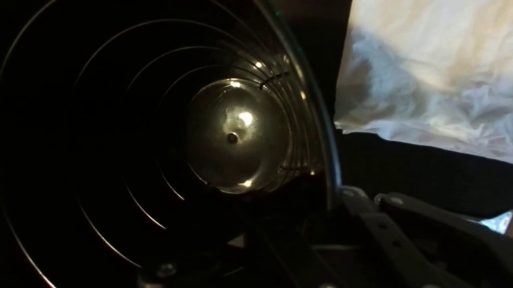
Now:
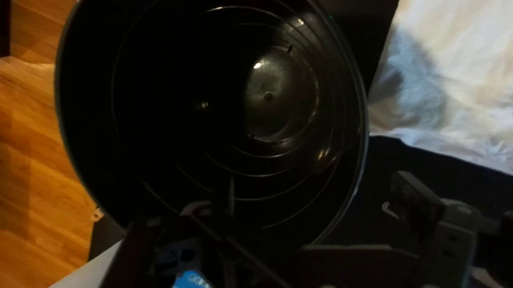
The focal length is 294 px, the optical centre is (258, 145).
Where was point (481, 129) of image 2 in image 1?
[459, 113]
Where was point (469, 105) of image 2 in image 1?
[444, 88]
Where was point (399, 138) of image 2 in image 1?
[375, 133]
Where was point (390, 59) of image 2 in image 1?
[355, 46]
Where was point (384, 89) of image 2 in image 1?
[353, 78]
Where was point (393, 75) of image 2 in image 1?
[360, 62]
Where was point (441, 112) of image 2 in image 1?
[416, 99]
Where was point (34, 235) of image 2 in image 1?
out of view
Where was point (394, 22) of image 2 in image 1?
[354, 5]
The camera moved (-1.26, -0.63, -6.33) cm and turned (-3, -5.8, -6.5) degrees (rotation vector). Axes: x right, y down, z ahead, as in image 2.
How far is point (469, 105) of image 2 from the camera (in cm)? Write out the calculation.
Same point in image 1: (444, 88)
Lens distortion: small
With the camera's turn undone = (444, 88) rotated by (3, 5.8, 6.5) degrees = (498, 92)
Parallax in x = 498 − 469 = 29 px
Pixels from centre = 498 − 258 = 240 px
Depth = (focal length × move right − pixels from centre × move ahead) ÷ parallax = (294 × (-1.26) − 240 × (-6.33)) ÷ 29 = (-370.44 − (-1519.2)) ÷ 29 = 1148.76 ÷ 29 = 39.6 cm
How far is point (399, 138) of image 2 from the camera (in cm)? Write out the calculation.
Same point in image 1: (375, 133)
Lens distortion: small
With the camera's turn undone = (375, 133) rotated by (3, 5.8, 6.5) degrees = (413, 132)
Parallax in x = 413 − 399 = 14 px
Pixels from centre = 413 − 258 = 155 px
Depth = (focal length × move right − pixels from centre × move ahead) ÷ parallax = (294 × (-1.26) − 155 × (-6.33)) ÷ 14 = (-370.44 − (-981.15)) ÷ 14 = 610.71 ÷ 14 = 43.6 cm
